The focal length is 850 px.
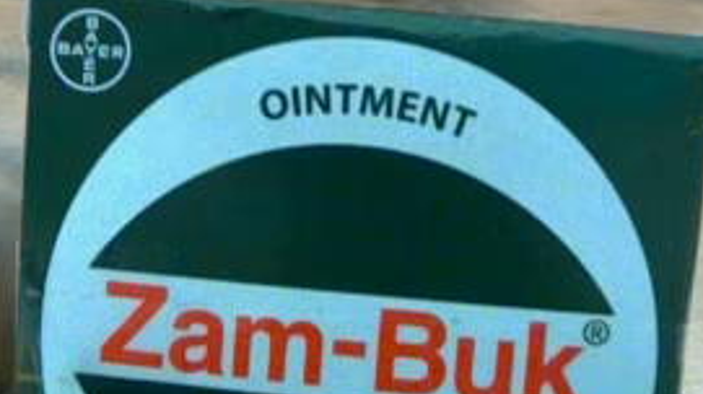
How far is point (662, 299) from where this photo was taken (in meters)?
0.08

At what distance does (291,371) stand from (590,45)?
0.04m

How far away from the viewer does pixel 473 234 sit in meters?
0.07

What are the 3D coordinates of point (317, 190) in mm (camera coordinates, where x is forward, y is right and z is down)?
(75, -3, -1)

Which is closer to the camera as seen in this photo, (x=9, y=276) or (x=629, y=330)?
(x=629, y=330)

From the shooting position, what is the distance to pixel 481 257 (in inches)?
2.98

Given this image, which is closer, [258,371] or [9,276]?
[258,371]

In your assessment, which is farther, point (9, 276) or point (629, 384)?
point (9, 276)

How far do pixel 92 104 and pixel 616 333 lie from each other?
51mm

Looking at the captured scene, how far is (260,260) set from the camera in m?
0.07

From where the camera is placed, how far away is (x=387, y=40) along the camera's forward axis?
2.88 inches

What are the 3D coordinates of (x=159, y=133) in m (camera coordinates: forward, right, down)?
(0.074, -0.017, -0.006)

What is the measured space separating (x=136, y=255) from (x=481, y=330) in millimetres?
31

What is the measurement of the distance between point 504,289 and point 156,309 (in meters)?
0.03

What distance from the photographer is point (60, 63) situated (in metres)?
0.07

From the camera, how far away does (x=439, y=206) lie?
0.246 feet

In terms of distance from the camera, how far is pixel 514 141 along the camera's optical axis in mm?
74

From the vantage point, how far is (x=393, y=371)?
7.7 centimetres

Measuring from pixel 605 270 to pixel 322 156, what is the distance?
27 mm

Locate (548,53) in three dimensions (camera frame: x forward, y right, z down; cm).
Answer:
(7.3, 1.7, -1.3)
